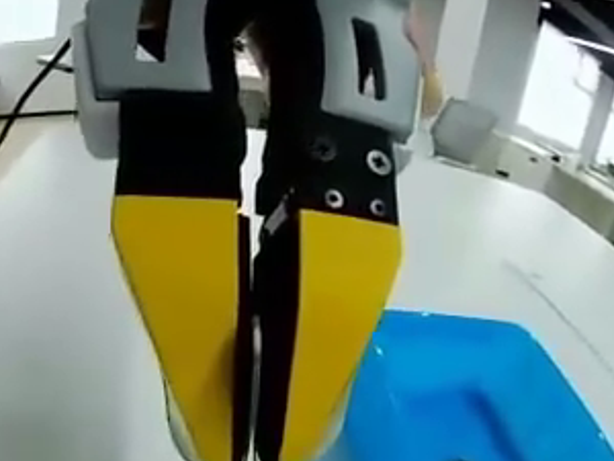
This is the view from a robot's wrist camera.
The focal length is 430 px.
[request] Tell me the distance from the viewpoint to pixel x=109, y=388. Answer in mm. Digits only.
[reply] 183
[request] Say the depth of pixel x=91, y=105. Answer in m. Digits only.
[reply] 0.072
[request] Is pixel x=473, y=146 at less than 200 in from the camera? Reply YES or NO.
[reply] YES
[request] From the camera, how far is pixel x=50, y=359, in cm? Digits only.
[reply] 18.9
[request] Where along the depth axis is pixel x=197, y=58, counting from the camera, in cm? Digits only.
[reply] 7.9
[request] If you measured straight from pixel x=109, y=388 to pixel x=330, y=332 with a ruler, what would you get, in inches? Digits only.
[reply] 6.3
